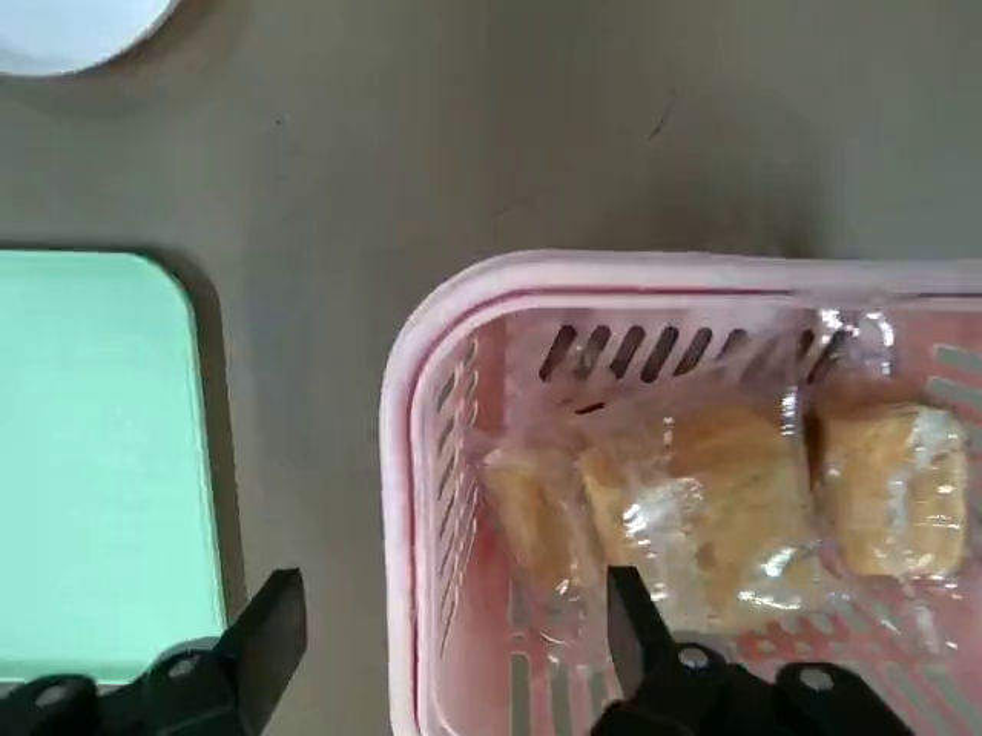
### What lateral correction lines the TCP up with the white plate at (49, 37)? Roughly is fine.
21cm left, approximately.

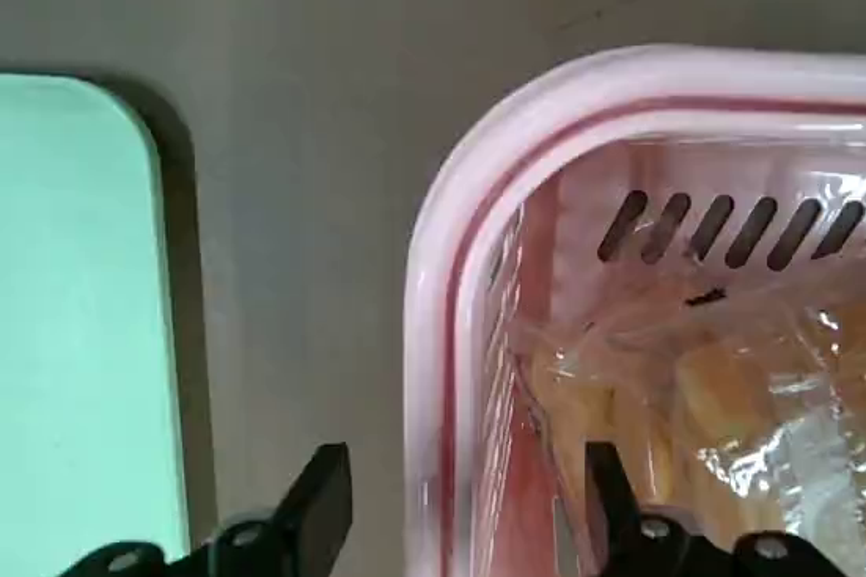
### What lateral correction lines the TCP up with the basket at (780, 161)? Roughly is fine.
12cm right, approximately.

